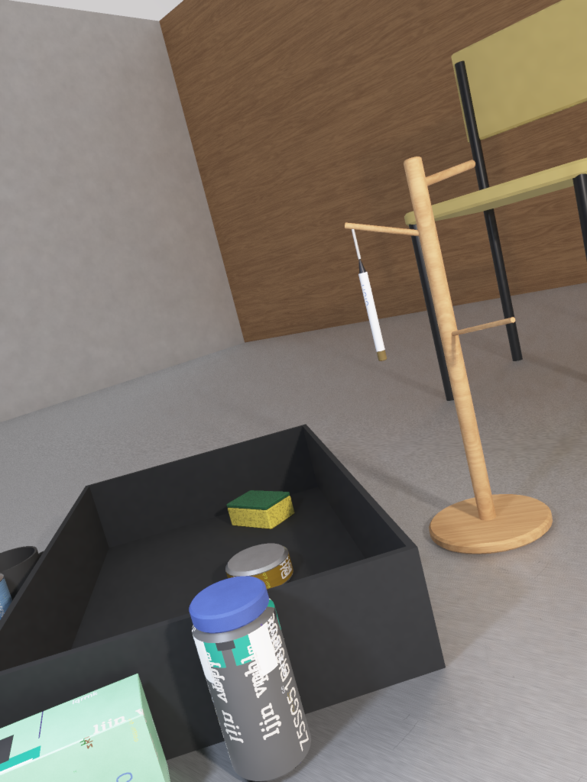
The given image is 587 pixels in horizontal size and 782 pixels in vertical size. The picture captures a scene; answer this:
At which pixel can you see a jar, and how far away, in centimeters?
[250,678], 47.9 centimeters

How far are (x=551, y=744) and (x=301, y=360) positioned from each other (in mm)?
2668

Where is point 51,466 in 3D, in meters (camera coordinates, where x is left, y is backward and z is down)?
(0.768, -2.022, 0.239)

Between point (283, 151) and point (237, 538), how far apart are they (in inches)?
151.05

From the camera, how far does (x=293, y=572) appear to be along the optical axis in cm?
83.2

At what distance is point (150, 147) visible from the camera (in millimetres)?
4668

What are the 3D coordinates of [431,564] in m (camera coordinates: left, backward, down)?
(-0.168, -0.775, 0.211)

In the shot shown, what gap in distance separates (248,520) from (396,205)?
323.5cm

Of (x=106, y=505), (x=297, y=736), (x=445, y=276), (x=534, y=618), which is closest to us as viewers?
(x=297, y=736)

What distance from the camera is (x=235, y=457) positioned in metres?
1.130

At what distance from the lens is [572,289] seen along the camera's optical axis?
313.1 centimetres

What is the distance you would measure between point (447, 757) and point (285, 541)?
1.609ft

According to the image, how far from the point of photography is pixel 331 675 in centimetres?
56.4

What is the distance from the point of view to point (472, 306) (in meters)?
3.527

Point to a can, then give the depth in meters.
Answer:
[262, 564], 0.805 meters

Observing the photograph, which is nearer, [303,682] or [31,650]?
[303,682]

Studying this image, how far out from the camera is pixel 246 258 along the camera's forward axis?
4901 mm

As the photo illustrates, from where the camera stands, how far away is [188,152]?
193.36 inches

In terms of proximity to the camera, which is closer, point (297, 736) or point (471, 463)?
point (297, 736)
